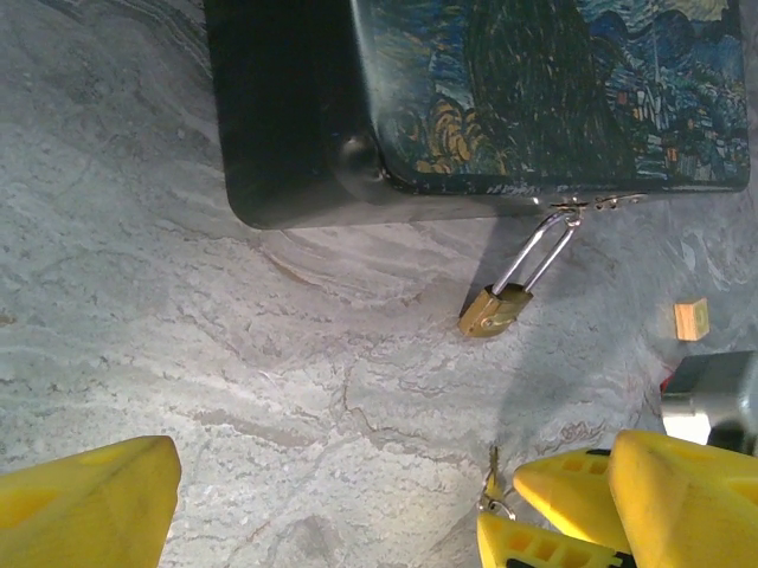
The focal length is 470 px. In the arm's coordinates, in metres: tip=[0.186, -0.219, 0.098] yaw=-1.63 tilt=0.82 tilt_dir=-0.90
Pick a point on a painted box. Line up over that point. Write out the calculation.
Painted box: at (533, 95)
Going straight down, the gripper lands at: (236, 399)
Offset right in the image ≈ 0.047 m
Offset up in the image ≈ 0.088 m
Image right, in the arm's axes = (cos(yaw), sin(yaw)) = (cos(-1.63), sin(-1.63)) = (-0.059, -0.998)
Image up, in the arm's axes = (-sin(yaw), cos(yaw)) = (0.998, -0.059)
Move = offset right × image right + offset up × image up = 0.047 × (-0.059, -0.998) + 0.088 × (0.998, -0.059) = (0.085, -0.052) m
New position = tip + move = (0.186, -0.219) + (0.085, -0.052) = (0.271, -0.271) m
Distance to move = √(0.085² + (-0.052)²) = 0.100 m
Lined up to begin with (within 0.02 m)? 0.100 ≥ 0.02, so no
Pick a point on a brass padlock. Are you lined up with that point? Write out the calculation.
Brass padlock: at (495, 310)
Going straight down, the gripper lands at: (236, 399)
Offset right in the image ≈ 0.109 m
Offset up in the image ≈ 0.031 m
Image right, in the arm's axes = (cos(yaw), sin(yaw)) = (cos(-1.63), sin(-1.63)) = (-0.059, -0.998)
Image up, in the arm's axes = (-sin(yaw), cos(yaw)) = (0.998, -0.059)
Move = offset right × image right + offset up × image up = 0.109 × (-0.059, -0.998) + 0.031 × (0.998, -0.059) = (0.025, -0.111) m
New position = tip + move = (0.186, -0.219) + (0.025, -0.111) = (0.211, -0.330) m
Distance to move = √(0.025² + (-0.111)²) = 0.114 m
Lined up (within 0.02 m)? 0.114 ≥ 0.02, so no
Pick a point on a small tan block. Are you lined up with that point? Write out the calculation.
Small tan block: at (691, 318)
Going straight down, the gripper lands at: (236, 399)
Offset right in the image ≈ 0.363 m
Offset up in the image ≈ 0.026 m
Image right, in the arm's axes = (cos(yaw), sin(yaw)) = (cos(-1.63), sin(-1.63)) = (-0.059, -0.998)
Image up, in the arm's axes = (-sin(yaw), cos(yaw)) = (0.998, -0.059)
Move = offset right × image right + offset up × image up = 0.363 × (-0.059, -0.998) + 0.026 × (0.998, -0.059) = (0.005, -0.364) m
New position = tip + move = (0.186, -0.219) + (0.005, -0.364) = (0.191, -0.583) m
Distance to move = √(0.005² + (-0.364)²) = 0.364 m
Lined up (within 0.02 m)? 0.364 ≥ 0.02, so no
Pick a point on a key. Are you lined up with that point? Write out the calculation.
Key: at (493, 471)
Going straight down, the gripper lands at: (236, 399)
Offset right in the image ≈ 0.136 m
Offset up in the image ≈ -0.052 m
Image right, in the arm's axes = (cos(yaw), sin(yaw)) = (cos(-1.63), sin(-1.63)) = (-0.059, -0.998)
Image up, in the arm's axes = (-sin(yaw), cos(yaw)) = (0.998, -0.059)
Move = offset right × image right + offset up × image up = 0.136 × (-0.059, -0.998) + (-0.052) × (0.998, -0.059) = (-0.060, -0.133) m
New position = tip + move = (0.186, -0.219) + (-0.060, -0.133) = (0.126, -0.352) m
Distance to move = √((-0.060)² + (-0.133)²) = 0.146 m
Lined up (within 0.02 m)? 0.146 ≥ 0.02, so no
